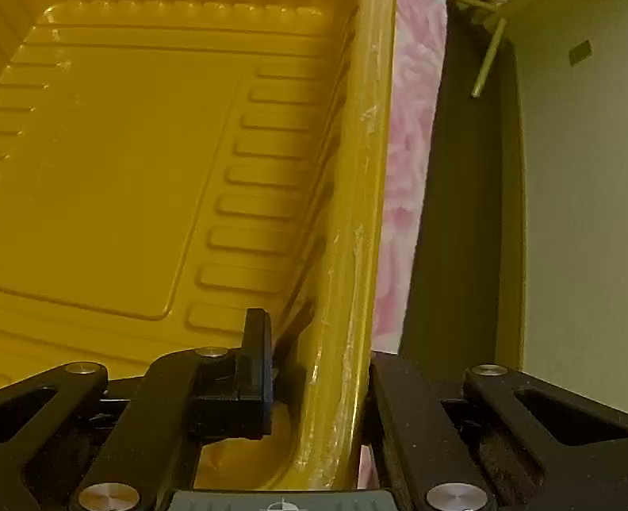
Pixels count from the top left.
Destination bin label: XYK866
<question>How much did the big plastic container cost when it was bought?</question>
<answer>The photo can't tell us what it cost.</answer>
<question>How far is the empty yellow tray located at [93, 144] from me, looking through this camera? (Unit: inches) Leave out the unit.</question>
<answer>8.3</answer>
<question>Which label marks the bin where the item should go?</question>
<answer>XYK866</answer>
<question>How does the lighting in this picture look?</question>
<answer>Dim, with a yellowish tint.</answer>
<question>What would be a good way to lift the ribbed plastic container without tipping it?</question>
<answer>Hold opposite rims and keep it level.</answer>
